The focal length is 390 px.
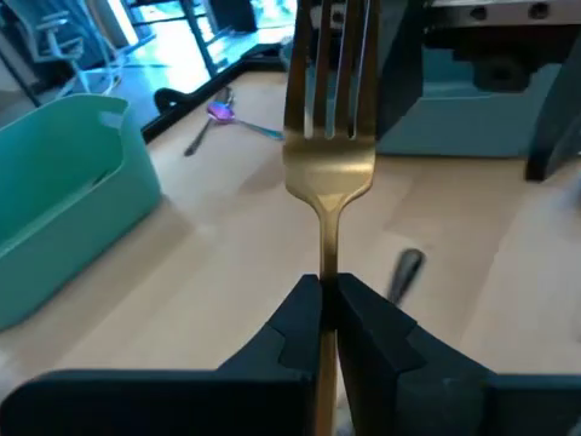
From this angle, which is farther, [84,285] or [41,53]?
[41,53]

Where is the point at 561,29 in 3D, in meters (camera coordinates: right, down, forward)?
(0.097, -0.068, 0.141)

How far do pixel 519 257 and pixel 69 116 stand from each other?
52.7 centimetres

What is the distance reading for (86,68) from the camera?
4.035 m

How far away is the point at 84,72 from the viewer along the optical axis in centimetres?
398.5

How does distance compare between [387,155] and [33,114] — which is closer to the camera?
[387,155]

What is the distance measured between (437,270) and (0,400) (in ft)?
1.235

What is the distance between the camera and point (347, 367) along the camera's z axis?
87 mm

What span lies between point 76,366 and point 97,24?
4751 millimetres

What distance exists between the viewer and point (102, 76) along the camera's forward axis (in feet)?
13.199

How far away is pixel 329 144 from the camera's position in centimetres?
10.5

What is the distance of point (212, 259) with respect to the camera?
38.5cm

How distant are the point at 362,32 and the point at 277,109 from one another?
0.505 m

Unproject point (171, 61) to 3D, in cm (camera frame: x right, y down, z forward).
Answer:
(-122.6, -161.0, 402.4)

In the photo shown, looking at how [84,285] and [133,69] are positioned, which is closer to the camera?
[84,285]

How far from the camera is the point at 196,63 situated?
12.272 feet

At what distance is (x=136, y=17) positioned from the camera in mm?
4211

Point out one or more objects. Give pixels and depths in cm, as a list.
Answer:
- gold fork (329, 165): 10.4 cm
